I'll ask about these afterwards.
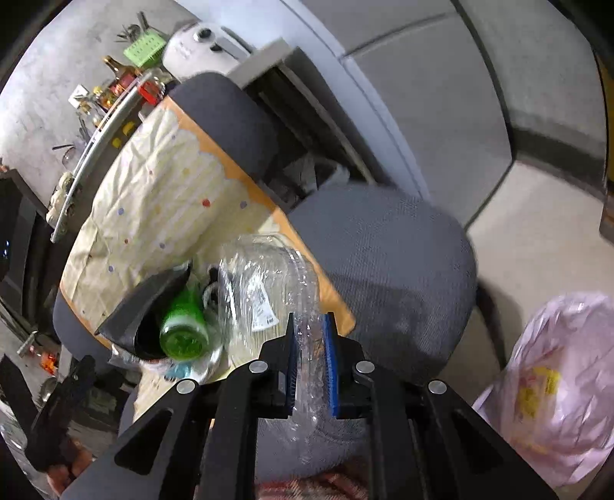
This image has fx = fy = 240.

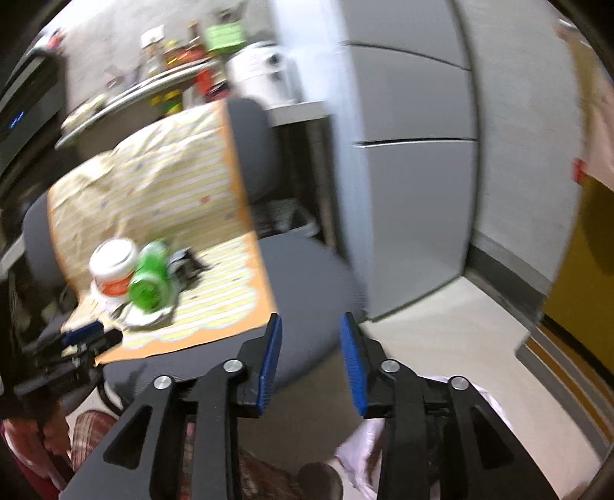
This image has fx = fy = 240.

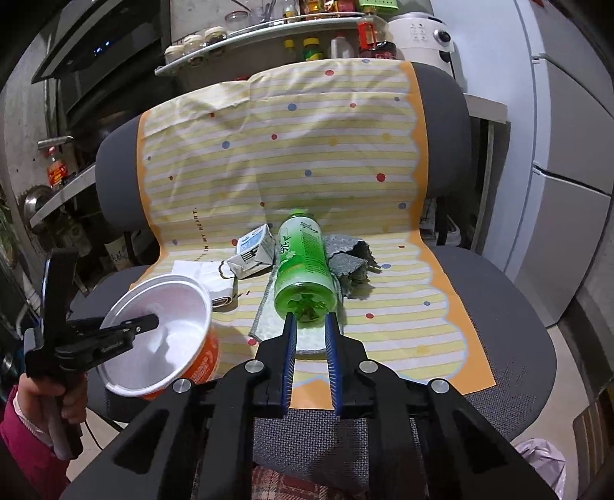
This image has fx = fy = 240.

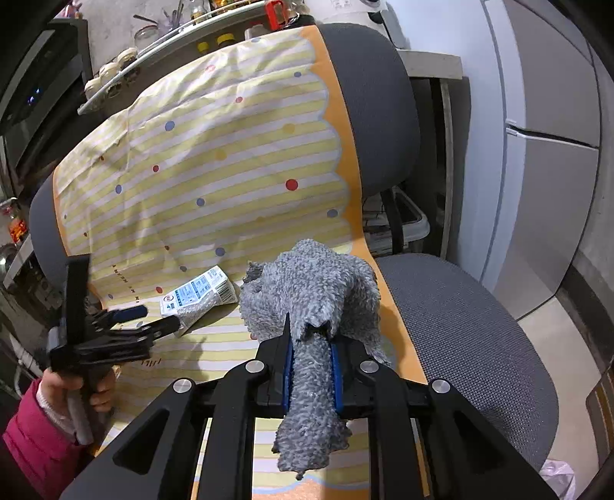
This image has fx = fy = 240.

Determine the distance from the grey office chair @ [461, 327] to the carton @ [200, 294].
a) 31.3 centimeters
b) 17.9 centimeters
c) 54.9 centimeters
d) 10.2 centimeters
a
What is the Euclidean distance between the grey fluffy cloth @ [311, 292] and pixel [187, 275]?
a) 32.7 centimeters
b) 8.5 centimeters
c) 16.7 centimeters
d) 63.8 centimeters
a
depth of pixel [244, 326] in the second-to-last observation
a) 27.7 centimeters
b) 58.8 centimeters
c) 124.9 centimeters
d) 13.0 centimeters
a
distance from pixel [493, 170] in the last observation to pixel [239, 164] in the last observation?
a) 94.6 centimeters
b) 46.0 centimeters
b
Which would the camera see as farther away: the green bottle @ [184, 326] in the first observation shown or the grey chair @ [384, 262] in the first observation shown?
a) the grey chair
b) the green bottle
b
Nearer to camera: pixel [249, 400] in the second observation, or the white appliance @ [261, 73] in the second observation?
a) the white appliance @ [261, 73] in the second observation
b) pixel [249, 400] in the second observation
b
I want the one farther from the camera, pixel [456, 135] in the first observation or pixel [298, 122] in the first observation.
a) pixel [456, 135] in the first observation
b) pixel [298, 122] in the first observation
b
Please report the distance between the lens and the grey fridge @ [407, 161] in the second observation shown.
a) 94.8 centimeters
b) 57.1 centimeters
b
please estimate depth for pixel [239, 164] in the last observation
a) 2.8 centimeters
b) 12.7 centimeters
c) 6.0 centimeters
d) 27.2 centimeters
d
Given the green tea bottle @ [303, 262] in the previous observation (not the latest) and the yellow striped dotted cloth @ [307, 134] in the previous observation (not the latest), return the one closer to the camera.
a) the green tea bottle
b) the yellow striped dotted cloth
a
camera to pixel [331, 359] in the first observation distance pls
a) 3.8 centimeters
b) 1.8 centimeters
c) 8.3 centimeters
c
